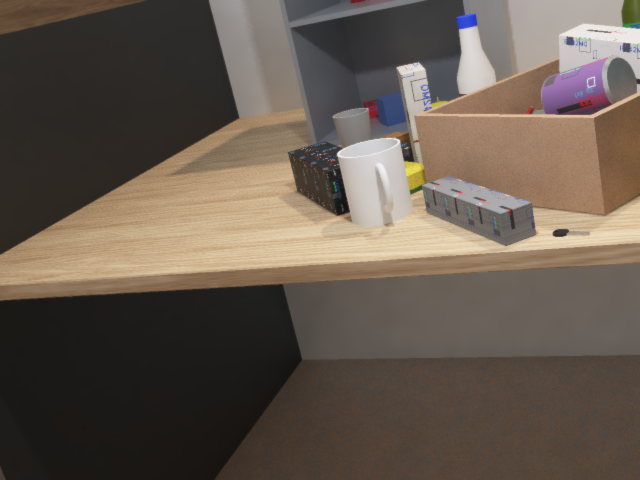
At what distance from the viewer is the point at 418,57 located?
5.960ft

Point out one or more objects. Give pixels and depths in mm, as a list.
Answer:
- can (588,87): 1076 mm
- mug (375,182): 1104 mm

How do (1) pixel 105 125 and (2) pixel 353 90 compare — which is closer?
(1) pixel 105 125

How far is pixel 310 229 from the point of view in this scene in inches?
46.31

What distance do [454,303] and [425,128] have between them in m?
1.171

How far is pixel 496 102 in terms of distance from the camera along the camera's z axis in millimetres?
1251

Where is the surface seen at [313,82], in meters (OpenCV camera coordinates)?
(-0.014, -0.330, 1.682)

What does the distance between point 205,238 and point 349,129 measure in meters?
0.332

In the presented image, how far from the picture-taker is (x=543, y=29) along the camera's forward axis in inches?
74.42

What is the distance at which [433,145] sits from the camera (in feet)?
3.793

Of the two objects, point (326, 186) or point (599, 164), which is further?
point (326, 186)

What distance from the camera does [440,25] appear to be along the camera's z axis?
1.770 metres

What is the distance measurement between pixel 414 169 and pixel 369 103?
622 millimetres

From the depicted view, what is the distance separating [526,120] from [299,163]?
42.8 cm

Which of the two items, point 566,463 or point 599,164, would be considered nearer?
point 599,164

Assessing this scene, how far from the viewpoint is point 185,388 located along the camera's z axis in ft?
6.338

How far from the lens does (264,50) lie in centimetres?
216.5

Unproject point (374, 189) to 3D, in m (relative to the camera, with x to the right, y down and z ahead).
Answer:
(0.075, -0.070, 1.108)
